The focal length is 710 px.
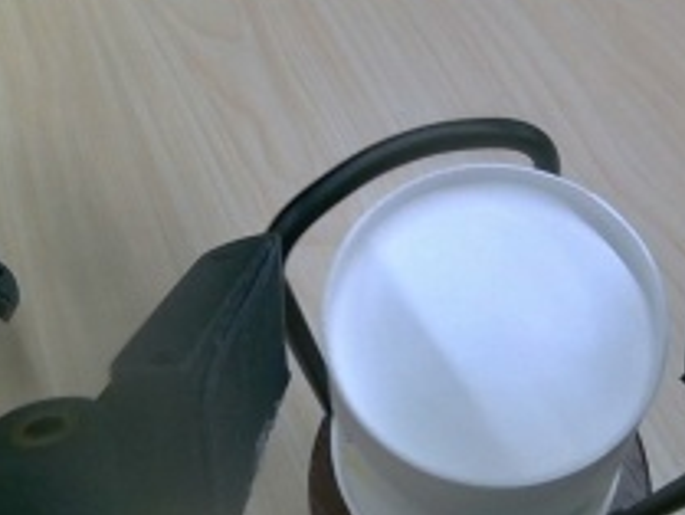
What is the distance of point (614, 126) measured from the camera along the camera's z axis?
287 mm

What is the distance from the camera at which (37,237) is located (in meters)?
0.30

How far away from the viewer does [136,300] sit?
11.03 inches

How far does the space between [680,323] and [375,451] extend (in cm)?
17.7

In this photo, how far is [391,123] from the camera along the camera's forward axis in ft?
1.00

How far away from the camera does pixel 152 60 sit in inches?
13.35

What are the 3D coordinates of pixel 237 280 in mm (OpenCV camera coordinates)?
(-12, 3, 87)

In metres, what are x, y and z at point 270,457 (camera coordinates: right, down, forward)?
(-0.023, 0.067, 0.244)

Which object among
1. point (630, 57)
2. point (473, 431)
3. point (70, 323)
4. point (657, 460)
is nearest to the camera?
point (473, 431)

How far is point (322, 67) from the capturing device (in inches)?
12.75

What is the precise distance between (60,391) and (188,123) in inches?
4.85

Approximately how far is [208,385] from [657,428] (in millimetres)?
205

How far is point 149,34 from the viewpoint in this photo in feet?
1.14

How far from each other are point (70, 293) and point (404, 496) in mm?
203

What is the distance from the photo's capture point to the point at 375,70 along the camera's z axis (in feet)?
1.05

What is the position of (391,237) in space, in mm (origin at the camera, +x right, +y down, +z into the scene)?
(8, -3, 118)

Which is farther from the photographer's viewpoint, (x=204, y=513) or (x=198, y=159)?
(x=198, y=159)

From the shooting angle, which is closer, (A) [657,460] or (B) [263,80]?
(A) [657,460]

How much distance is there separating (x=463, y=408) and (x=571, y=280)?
1.07 inches

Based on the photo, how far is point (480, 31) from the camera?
0.32m

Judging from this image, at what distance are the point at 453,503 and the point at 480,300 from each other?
1.25 inches

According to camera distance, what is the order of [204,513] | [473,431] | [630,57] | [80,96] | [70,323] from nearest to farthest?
1. [204,513]
2. [473,431]
3. [70,323]
4. [630,57]
5. [80,96]

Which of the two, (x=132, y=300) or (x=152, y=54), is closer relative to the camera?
(x=132, y=300)
